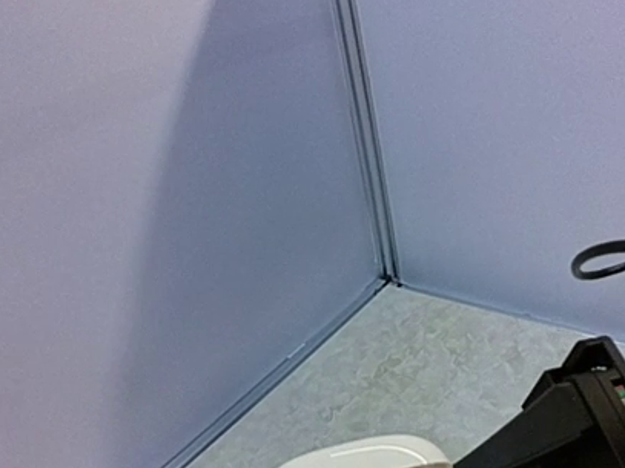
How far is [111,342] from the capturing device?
24.65 inches

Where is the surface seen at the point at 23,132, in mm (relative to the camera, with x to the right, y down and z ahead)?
(-315, -113, 507)

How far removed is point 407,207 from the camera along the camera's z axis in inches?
38.30

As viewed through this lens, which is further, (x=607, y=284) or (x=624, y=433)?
(x=607, y=284)

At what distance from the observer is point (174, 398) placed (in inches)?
27.94

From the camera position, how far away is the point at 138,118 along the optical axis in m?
0.61

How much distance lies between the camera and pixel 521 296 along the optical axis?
2.872ft

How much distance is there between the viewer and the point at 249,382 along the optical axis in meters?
0.82

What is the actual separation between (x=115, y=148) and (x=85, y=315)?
0.20 m

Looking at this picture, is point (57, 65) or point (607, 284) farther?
point (607, 284)

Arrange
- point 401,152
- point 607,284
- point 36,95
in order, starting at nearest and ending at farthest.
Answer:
point 36,95
point 607,284
point 401,152

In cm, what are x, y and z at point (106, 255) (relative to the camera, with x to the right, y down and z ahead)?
(-25.2, 2.4, 60.7)

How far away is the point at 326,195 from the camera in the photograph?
2.947 ft

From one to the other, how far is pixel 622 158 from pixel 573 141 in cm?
7.8

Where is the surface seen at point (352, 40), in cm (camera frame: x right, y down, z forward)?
(6.5, -33.4, 85.9)

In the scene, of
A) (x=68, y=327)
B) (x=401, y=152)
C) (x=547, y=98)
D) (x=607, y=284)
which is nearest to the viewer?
(x=68, y=327)

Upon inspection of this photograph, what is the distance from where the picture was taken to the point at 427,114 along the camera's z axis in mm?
846

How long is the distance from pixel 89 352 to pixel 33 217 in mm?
184

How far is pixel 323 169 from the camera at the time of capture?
880 mm

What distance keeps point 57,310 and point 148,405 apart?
0.653 feet

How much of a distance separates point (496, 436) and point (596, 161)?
65.9cm

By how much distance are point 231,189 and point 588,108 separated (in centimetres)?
52.3

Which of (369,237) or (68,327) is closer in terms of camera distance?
(68,327)
